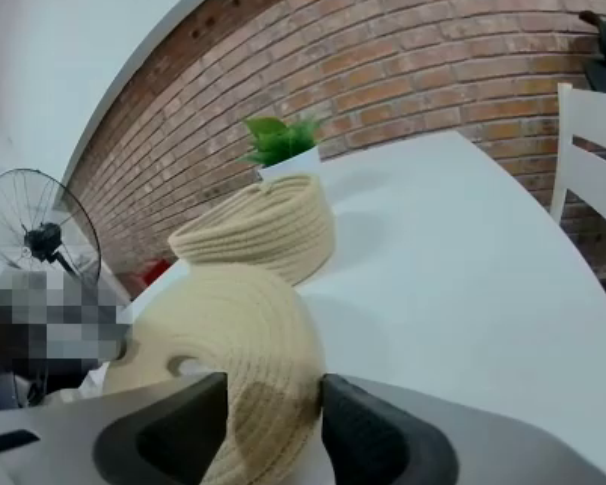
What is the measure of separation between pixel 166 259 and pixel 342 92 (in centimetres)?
152.1

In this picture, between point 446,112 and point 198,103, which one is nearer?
point 446,112

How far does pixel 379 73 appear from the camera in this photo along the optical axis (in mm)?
596

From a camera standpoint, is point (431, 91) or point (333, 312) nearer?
point (333, 312)

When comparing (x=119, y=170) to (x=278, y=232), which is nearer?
(x=278, y=232)

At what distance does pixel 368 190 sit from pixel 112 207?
6.107ft

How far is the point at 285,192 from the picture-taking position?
29.6cm

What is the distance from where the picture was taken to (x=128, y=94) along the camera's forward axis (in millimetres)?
842

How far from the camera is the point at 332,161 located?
73.7 centimetres

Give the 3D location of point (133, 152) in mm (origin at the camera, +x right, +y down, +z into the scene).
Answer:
(-927, -531, 1043)

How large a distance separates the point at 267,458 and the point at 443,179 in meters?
0.397

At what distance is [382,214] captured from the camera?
30.5 cm

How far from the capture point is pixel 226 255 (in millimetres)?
217

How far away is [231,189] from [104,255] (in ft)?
6.847

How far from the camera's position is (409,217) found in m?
0.272

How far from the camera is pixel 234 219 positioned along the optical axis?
35.1 centimetres

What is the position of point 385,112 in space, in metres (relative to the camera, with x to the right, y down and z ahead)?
(0.255, -0.398, 0.651)

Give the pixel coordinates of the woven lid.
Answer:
[234,332]
